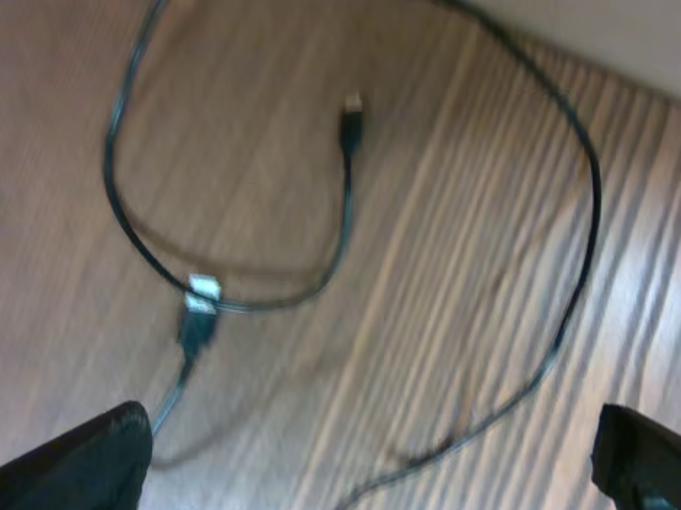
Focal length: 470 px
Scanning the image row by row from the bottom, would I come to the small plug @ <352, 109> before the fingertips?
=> No.
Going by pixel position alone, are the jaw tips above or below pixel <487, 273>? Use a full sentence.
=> The jaw tips appear below pixel <487, 273> in the image.
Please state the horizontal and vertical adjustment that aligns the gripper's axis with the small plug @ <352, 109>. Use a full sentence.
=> You'd move 1.3 centimeters to the left and 4.3 centimeters up.
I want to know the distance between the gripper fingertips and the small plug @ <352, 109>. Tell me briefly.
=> Distance from the fingertips to the small plug @ <352, 109>: 15.5 centimeters.
